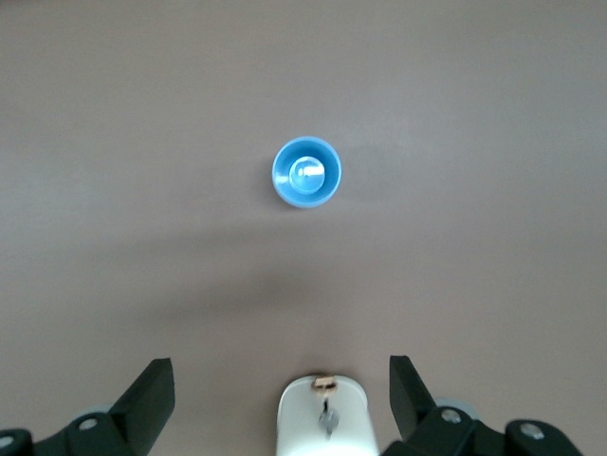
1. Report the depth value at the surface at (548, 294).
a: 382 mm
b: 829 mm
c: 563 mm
c
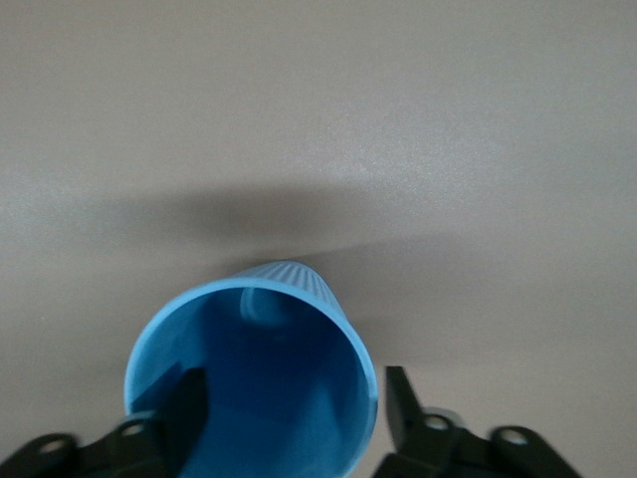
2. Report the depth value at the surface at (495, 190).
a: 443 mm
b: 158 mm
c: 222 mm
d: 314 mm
c
